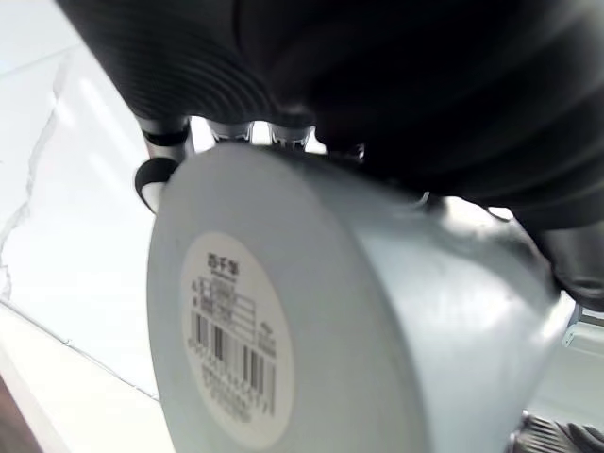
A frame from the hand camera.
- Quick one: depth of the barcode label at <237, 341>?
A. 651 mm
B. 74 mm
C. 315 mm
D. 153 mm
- B.
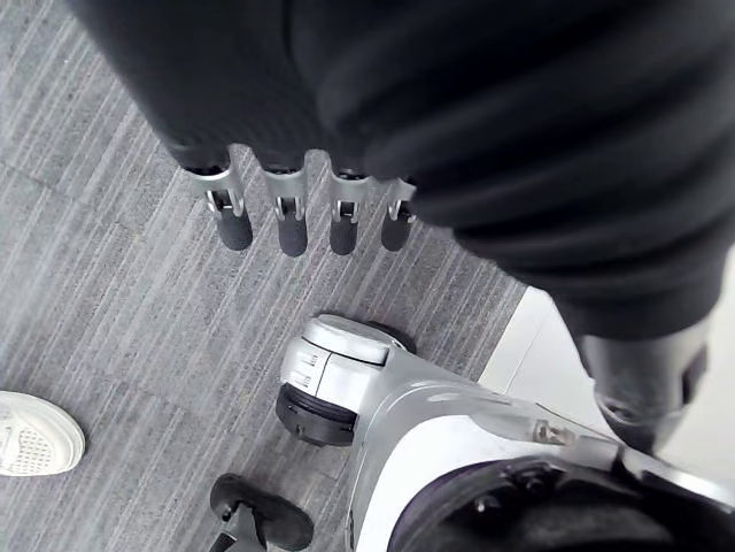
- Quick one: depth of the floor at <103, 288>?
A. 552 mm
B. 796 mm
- A.
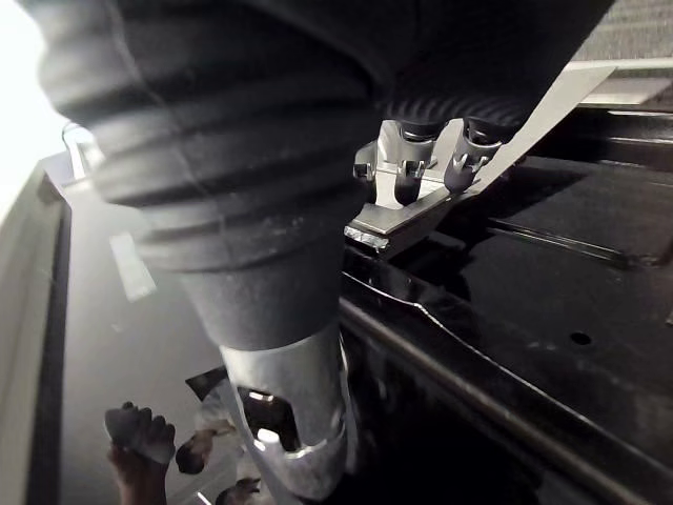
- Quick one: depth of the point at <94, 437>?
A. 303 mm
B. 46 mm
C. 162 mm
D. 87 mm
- C.
